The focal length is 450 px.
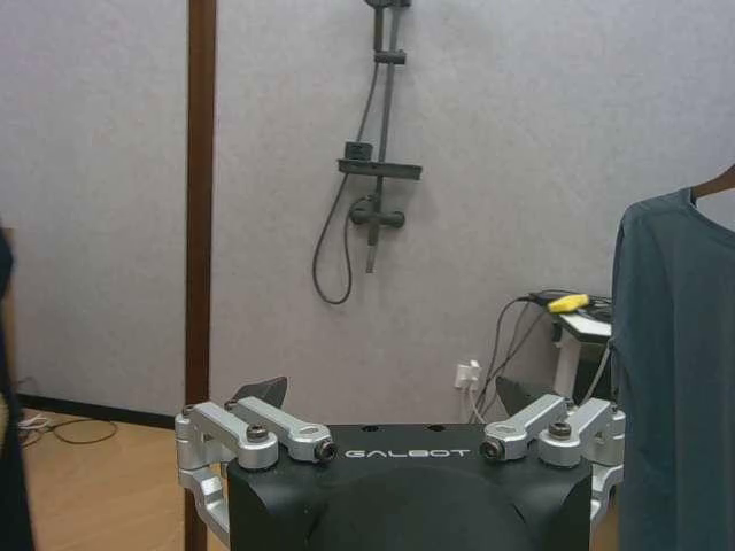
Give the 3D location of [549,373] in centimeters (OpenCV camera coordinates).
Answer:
(64.7, 33.0, 163.0)

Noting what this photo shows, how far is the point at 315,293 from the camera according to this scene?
5.519 ft

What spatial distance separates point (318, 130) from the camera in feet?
5.174

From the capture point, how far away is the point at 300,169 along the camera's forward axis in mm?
1608

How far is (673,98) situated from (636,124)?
0.132 metres

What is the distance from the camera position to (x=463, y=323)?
1647 millimetres

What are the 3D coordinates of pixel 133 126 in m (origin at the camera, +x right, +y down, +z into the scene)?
(-0.869, -0.572, 1.653)

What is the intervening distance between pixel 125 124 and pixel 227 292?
720mm

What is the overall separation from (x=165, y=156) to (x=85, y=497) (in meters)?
1.198

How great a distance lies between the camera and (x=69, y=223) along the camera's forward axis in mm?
1749

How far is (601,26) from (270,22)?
108.3cm

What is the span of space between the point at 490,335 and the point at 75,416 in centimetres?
175.8

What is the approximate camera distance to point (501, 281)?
1607mm

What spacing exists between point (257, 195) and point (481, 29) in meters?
0.942

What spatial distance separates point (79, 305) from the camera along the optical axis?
1.807 meters

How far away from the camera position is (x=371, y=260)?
1.551 m

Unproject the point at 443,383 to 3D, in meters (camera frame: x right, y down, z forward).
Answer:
(0.276, 0.381, 1.695)

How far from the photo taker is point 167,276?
1.739 metres
